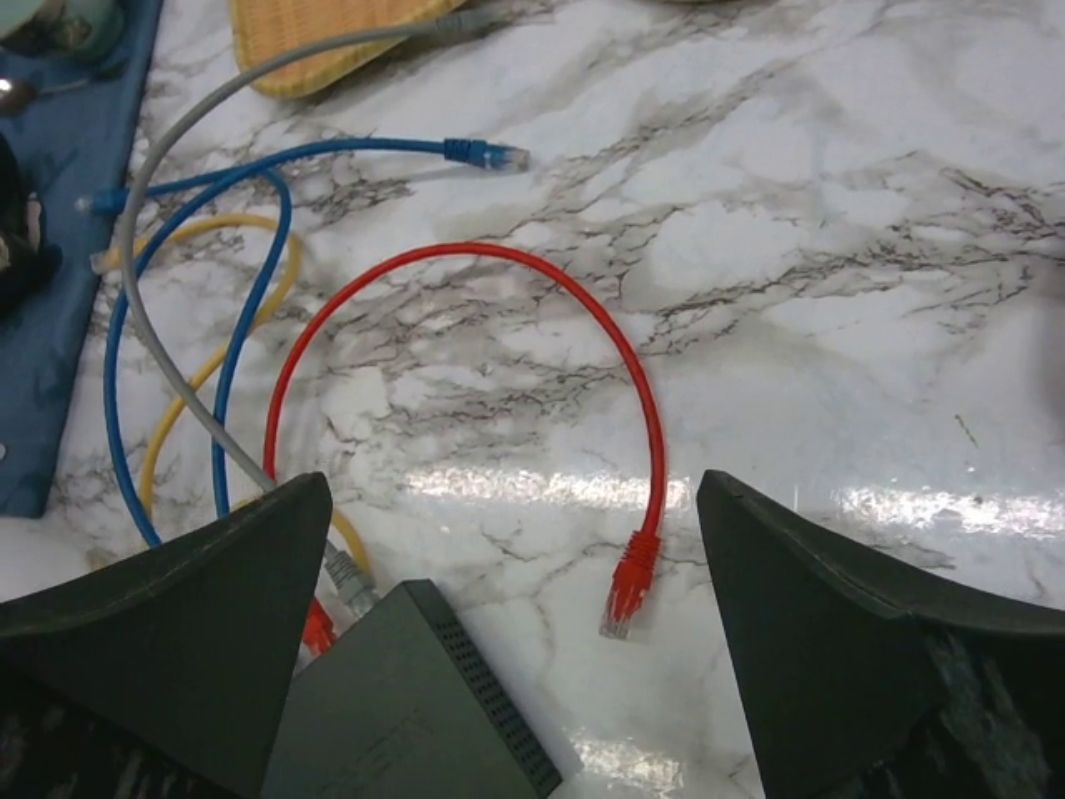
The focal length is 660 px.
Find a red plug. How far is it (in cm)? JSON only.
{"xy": [634, 573], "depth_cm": 25.5}
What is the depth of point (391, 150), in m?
0.376
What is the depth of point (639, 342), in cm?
29.2
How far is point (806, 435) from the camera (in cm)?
25.6
